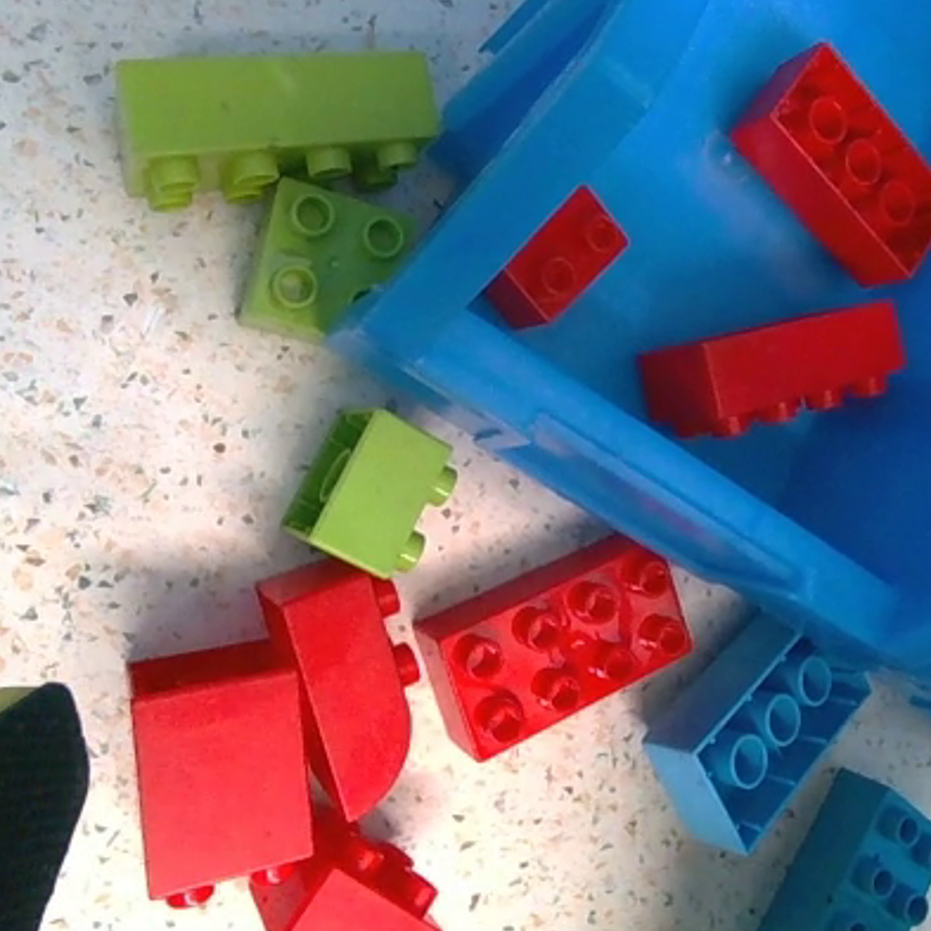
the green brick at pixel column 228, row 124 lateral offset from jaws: 5.9 centimetres left.
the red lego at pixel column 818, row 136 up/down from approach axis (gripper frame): 2.4 centimetres up.
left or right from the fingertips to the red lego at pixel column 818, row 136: Right.
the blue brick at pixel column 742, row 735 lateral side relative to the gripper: Right.
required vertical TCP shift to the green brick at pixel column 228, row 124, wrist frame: 3.9 centimetres up.
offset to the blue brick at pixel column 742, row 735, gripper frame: 5.5 centimetres right / 10.5 centimetres down / 10.0 centimetres forward.
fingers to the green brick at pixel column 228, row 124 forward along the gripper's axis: 11.9 centimetres.
